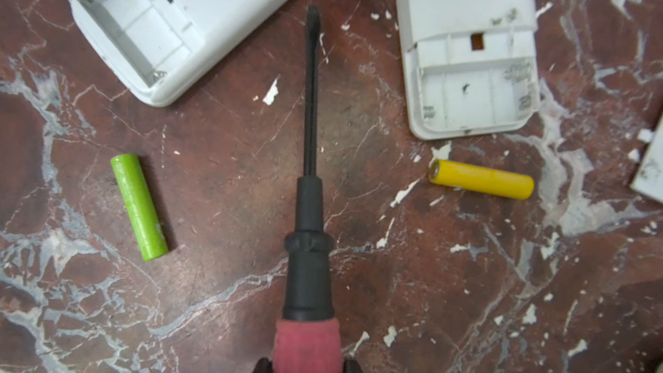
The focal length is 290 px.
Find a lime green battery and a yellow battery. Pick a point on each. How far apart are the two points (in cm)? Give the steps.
Lime green battery: at (124, 163), depth ~ 12.4 cm
Yellow battery: at (493, 182), depth ~ 13.0 cm
Difference in the image plane ~ 15.9 cm
Depth difference = 13.0 - 12.4 = 0.6 cm
Distance = sqrt(difference in the image plane**2 + depth difference**2) = sqrt(15.9**2 + 0.6**2) = 15.9 cm
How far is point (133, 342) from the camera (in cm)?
13.3
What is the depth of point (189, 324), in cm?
13.4
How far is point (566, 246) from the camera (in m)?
0.140
